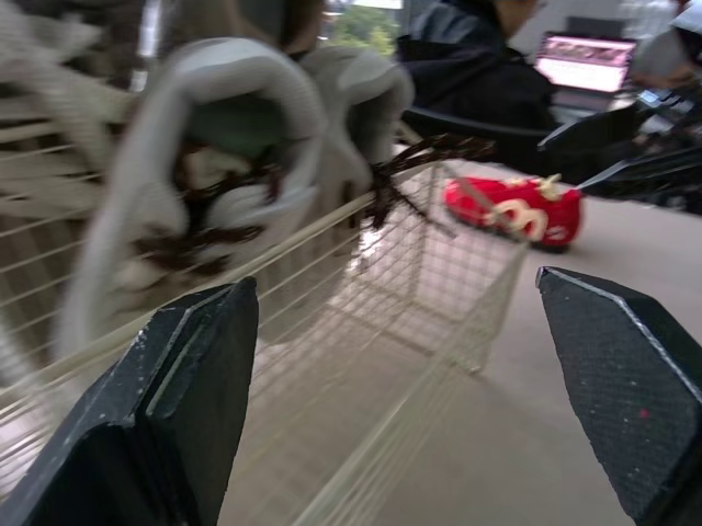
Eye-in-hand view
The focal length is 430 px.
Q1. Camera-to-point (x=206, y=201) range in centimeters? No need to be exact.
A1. 16

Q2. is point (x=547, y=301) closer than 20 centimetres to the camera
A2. yes

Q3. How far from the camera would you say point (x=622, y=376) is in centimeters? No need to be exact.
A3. 7

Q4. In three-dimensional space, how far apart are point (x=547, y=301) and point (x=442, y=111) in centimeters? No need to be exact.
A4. 86

